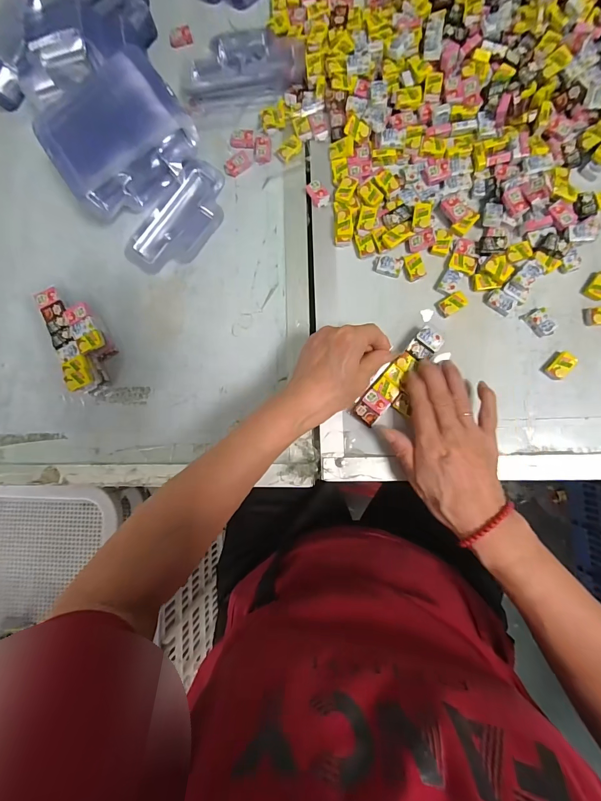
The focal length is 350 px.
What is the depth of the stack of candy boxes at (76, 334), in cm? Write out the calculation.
Edge pixels: (53, 287), (90, 393)
Real size ≈ 12.3 cm
Apparent size = √((90 - 53)² + (393 - 287)²) = 112 px
Distance = focal length × real size / apparent size = 350 × 12.3 / 112 = 38.4 cm
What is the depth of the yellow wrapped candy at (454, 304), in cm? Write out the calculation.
Edge pixels: (438, 312), (465, 295)
Real size ≈ 3.3 cm
Apparent size = √((465 - 438)² + (312 - 295)²) = 32 px
Distance = focal length × real size / apparent size = 350 × 3.3 / 32 = 36.1 cm
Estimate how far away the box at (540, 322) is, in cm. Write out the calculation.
Edge pixels: (530, 310), (549, 336)
Real size ≈ 3.2 cm
Apparent size = √((549 - 530)² + (336 - 310)²) = 32 px
Distance = focal length × real size / apparent size = 350 × 3.2 / 32 = 35.0 cm
